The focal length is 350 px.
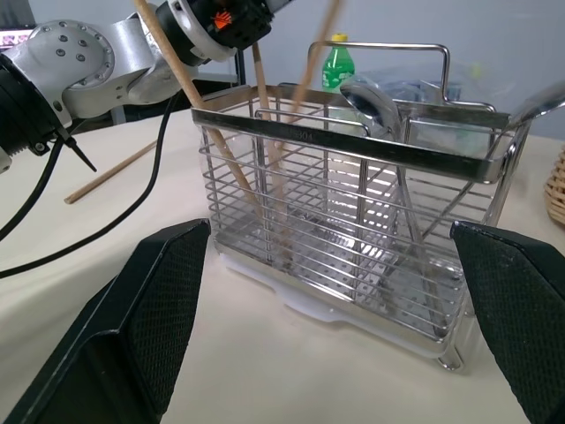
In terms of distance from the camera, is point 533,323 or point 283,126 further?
point 283,126

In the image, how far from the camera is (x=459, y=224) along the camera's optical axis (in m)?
0.095

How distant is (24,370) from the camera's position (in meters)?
0.230

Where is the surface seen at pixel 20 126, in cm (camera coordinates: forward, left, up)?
(22.2, 16.7, 5.5)

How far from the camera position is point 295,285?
0.263 metres

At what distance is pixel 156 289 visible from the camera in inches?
2.62

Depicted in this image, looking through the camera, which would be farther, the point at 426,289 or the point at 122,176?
the point at 122,176

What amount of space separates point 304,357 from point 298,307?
4.0cm

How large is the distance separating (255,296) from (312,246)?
3.06 inches

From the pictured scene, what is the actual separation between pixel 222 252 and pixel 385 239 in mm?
151

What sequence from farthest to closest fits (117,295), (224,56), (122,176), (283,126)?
(122,176) > (224,56) > (283,126) > (117,295)

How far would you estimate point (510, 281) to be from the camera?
0.074 meters

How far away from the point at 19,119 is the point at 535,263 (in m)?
0.273

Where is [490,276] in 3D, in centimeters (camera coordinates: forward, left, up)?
(8.2, -5.0, -1.5)

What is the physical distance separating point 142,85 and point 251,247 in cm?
14.9

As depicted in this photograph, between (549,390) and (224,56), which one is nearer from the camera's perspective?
(549,390)

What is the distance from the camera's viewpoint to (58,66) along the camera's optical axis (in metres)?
0.225

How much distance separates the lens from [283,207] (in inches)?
9.31

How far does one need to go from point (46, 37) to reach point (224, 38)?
0.114 meters

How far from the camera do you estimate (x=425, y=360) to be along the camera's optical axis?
0.225 metres

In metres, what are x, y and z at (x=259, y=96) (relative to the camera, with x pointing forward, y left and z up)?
(0.279, 0.016, 0.092)

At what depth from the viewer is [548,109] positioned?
0.172m

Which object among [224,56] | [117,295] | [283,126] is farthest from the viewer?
[224,56]
